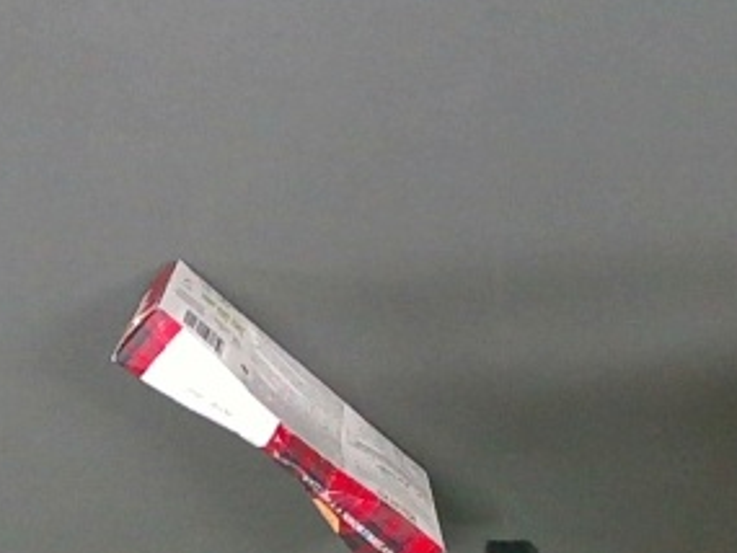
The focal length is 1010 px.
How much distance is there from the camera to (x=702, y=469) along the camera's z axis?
669mm

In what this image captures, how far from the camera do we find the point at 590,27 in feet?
1.91

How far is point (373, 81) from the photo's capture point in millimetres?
584

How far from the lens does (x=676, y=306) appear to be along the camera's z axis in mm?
635

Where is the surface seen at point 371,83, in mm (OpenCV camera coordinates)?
(0, -112, 585)

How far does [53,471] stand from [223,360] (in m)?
0.19

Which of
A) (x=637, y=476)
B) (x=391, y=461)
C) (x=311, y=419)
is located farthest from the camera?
(x=637, y=476)

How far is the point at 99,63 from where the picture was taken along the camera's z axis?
0.57m

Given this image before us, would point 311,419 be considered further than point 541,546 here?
No

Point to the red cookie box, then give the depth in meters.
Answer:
[277, 427], 0.534 meters

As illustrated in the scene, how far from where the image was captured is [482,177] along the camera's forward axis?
1.985ft

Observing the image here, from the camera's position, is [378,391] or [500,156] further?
[378,391]

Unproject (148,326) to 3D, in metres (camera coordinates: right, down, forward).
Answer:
(-0.117, 0.027, 0.524)

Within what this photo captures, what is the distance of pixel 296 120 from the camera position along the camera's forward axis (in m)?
0.59

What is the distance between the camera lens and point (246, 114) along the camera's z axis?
0.59m

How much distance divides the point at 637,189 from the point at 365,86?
0.565 feet

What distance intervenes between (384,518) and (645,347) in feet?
0.67

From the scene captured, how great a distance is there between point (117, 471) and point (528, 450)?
0.875ft
